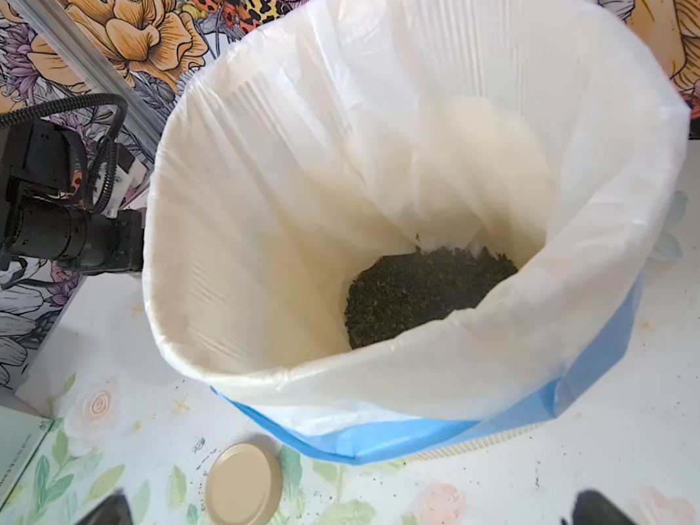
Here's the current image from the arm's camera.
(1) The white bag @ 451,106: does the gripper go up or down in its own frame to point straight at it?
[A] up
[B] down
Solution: A
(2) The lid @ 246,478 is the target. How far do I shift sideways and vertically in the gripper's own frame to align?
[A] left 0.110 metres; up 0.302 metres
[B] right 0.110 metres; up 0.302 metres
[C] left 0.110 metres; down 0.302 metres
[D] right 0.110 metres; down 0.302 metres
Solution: C
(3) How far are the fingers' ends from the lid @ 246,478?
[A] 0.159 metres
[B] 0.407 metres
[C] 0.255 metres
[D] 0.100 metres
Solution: B
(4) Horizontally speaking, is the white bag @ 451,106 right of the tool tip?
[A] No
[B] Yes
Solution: B
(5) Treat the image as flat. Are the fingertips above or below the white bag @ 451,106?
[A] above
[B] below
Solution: B
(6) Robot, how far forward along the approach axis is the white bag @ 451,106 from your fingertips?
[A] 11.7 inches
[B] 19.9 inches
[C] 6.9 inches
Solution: A
